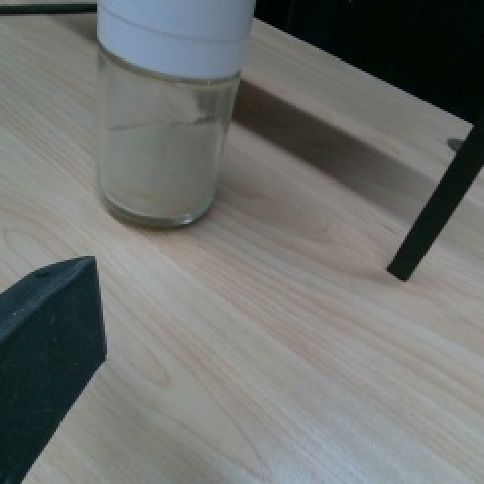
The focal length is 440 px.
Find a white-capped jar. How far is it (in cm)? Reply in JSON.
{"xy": [172, 41], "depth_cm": 11.7}
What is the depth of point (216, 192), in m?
0.19
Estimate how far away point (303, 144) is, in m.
0.24
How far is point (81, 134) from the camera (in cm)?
19.5
